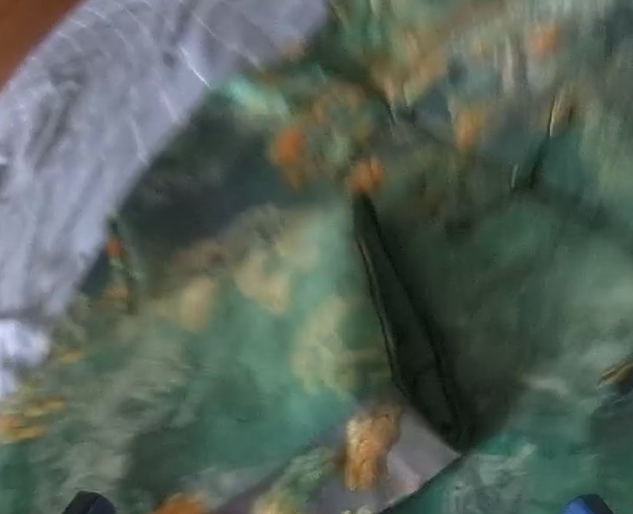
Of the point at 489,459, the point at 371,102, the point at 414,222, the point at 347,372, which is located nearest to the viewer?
the point at 489,459

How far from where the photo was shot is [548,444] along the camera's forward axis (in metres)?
0.118

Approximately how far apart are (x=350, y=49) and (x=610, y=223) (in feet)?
0.786

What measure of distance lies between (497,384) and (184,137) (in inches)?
11.49

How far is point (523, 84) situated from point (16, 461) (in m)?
0.290

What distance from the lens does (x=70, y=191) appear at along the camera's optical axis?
1.937 ft

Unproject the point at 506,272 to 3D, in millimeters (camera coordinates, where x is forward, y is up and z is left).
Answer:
(162, -4, -61)

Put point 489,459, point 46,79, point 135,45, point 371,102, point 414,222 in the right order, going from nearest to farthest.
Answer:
point 489,459 < point 414,222 < point 371,102 < point 135,45 < point 46,79

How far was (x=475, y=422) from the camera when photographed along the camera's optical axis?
0.440 ft

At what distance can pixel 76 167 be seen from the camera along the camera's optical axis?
2.076 ft

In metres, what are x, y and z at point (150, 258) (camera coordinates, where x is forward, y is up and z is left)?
(0.289, 0.001, 0.094)

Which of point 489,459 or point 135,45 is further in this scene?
point 135,45

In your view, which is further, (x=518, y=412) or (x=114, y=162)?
(x=114, y=162)

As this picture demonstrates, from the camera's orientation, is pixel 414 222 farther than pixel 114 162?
No

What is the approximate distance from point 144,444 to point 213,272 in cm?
8.4

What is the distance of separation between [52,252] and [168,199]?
0.866 ft

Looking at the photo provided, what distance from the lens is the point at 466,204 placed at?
195 millimetres

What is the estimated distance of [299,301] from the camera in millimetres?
179

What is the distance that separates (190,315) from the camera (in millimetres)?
219

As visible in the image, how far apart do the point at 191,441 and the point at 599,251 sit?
14.7cm

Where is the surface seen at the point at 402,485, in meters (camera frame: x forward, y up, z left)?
(0.123, -0.057, -0.022)

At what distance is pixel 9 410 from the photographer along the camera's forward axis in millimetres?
241

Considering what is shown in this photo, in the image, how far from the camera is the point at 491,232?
0.178 metres
